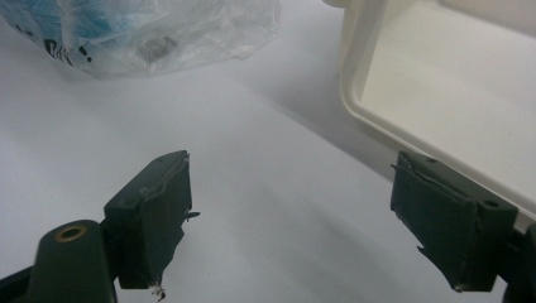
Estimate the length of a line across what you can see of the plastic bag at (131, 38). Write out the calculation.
Real span ~ 17.8 cm
Edge pixels: (29, 38), (272, 38)
Span in the image = 272 - 29 = 243 px
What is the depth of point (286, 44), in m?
0.21
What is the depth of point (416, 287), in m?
0.12
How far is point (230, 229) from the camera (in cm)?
12.7
